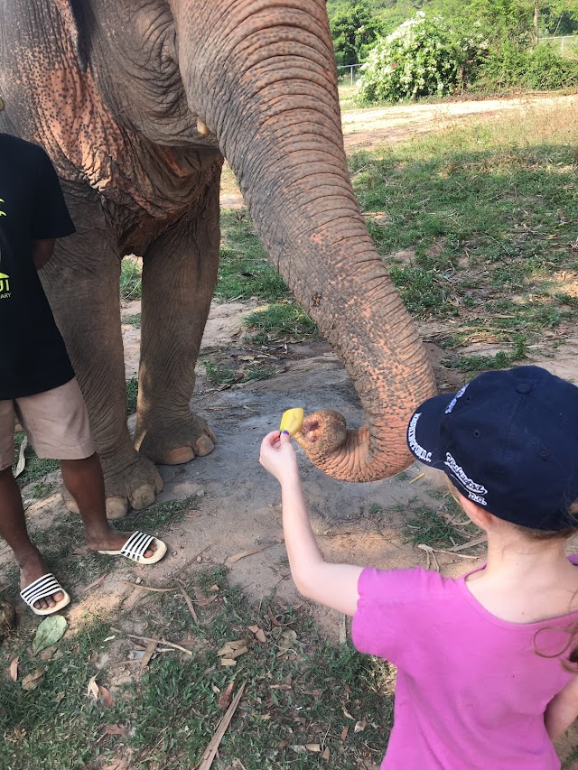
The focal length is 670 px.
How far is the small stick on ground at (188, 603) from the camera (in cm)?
273.4
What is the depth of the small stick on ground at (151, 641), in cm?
258.8
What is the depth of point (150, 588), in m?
2.840
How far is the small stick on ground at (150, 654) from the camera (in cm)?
254.7
